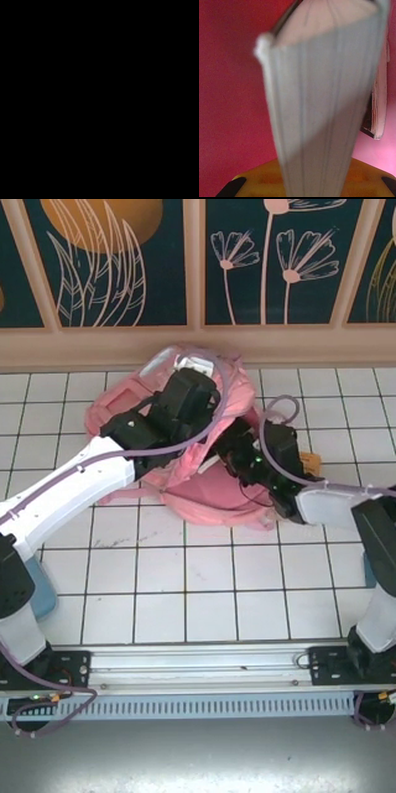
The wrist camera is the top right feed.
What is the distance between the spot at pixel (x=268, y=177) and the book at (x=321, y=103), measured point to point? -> Approximately 0.046 m
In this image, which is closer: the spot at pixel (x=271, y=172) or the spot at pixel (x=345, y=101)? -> The spot at pixel (x=345, y=101)
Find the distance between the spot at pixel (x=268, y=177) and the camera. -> Approximately 0.071 m
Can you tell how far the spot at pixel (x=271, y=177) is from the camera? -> Approximately 0.071 m
